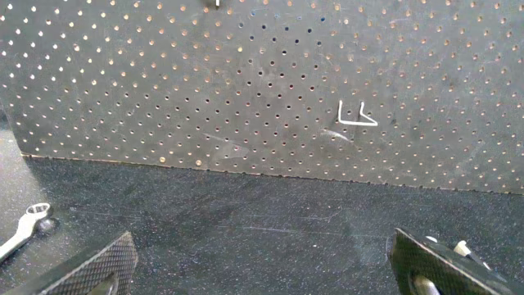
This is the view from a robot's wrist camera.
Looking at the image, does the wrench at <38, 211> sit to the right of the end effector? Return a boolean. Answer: false
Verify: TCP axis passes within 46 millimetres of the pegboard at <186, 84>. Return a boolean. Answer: false
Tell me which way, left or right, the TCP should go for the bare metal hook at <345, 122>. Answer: My answer: right.
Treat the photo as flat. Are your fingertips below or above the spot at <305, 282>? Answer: The fingertips appear above the spot at <305, 282> in the photo.
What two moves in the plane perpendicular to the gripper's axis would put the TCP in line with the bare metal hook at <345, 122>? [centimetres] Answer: You'd move 9.9 centimetres to the right and 5.0 centimetres down.
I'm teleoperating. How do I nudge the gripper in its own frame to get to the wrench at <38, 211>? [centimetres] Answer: The TCP reaches the wrench at <38, 211> after a tool-frame translation of 25.7 centimetres to the left, 12.3 centimetres down and 14.7 centimetres forward.
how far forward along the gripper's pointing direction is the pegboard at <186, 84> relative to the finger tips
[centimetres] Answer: Around 25.9 centimetres to go.
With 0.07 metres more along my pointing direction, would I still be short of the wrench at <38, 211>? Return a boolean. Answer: true
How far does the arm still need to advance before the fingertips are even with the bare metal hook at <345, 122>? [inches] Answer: It's 10.2 inches.
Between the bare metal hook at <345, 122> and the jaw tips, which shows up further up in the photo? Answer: In the photo, the bare metal hook at <345, 122> appears further up.
